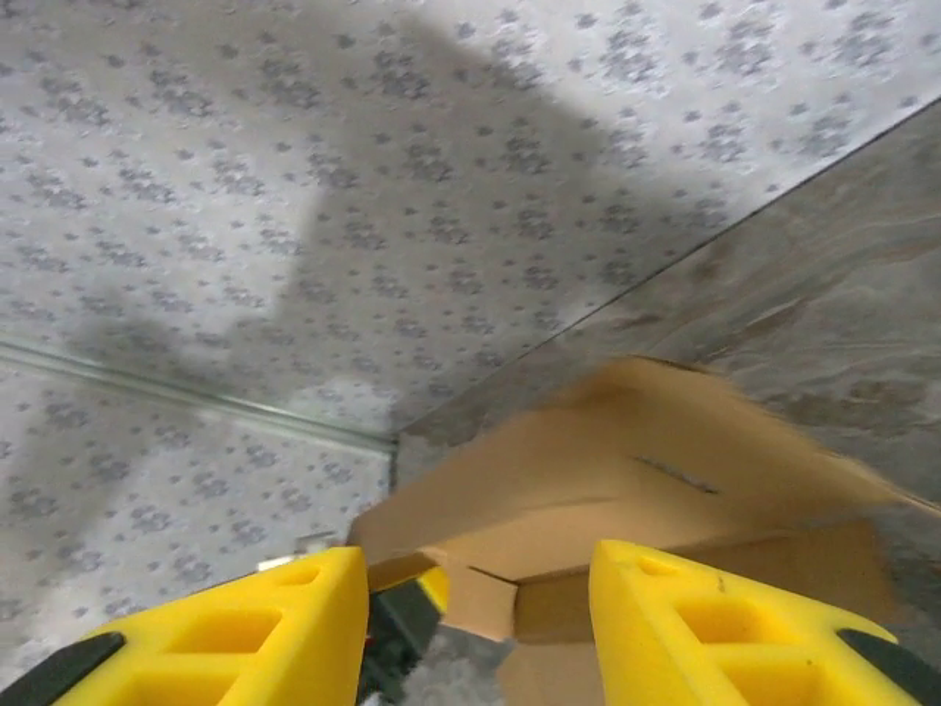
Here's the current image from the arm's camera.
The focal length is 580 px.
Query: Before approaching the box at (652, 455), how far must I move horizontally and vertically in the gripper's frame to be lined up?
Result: right 0.089 m, then down 0.095 m
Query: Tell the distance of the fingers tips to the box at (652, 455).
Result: 0.212 m
